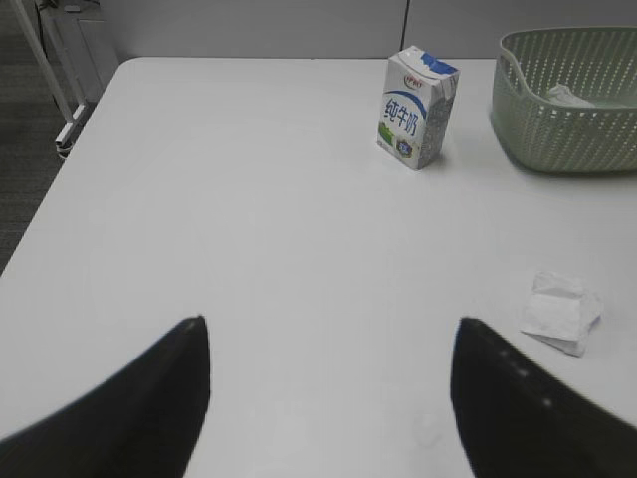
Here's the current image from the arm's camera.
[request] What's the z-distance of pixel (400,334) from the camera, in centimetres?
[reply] 39.1 centimeters
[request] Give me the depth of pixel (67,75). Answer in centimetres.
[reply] 157.1 centimeters
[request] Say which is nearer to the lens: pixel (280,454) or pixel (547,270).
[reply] Pixel (280,454)
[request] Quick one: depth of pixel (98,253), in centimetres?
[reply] 44.7 centimeters
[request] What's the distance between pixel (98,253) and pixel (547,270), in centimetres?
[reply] 40.3 centimeters
